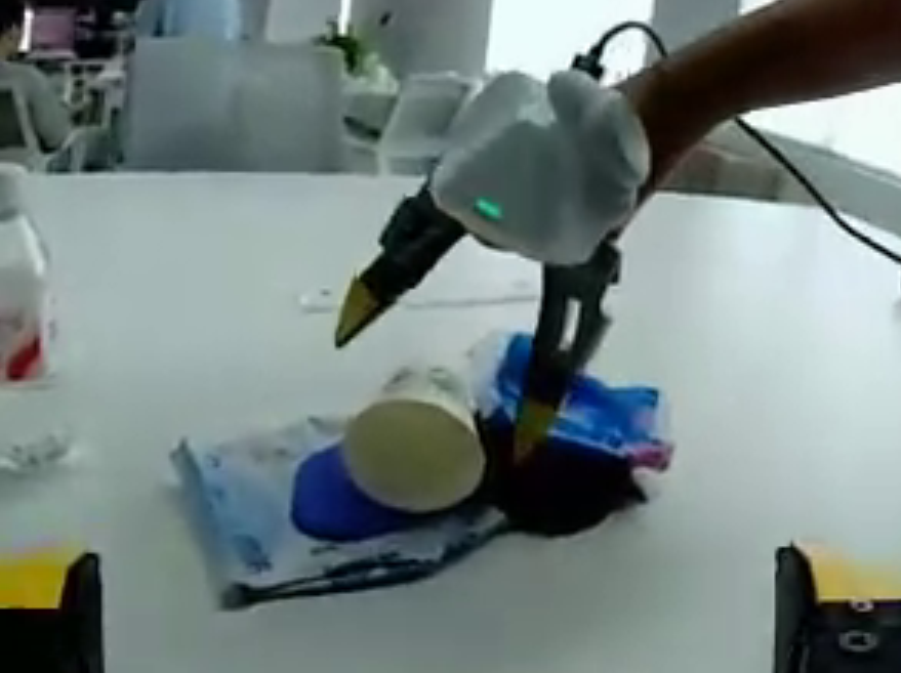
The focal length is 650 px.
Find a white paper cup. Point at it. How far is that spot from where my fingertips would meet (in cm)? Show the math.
Where the fingertips would meet: at (405, 537), depth ≈ 12.4 cm
White paper cup: at (413, 456), depth ≈ 33.2 cm
Ahead = object depth - fingertip depth = 33.2 - 12.4 = 20.8 cm
Right of the fingertips ≈ 0.0 cm
Down from the fingertips ≈ 3.8 cm
Total distance = sqrt(ahead^2 + right^2 + down^2) = sqrt(20.8^2 + 0.0^2 + 3.8^2) = 21.1 cm
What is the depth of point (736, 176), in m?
2.404
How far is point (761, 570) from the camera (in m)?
0.326
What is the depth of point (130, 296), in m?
0.580
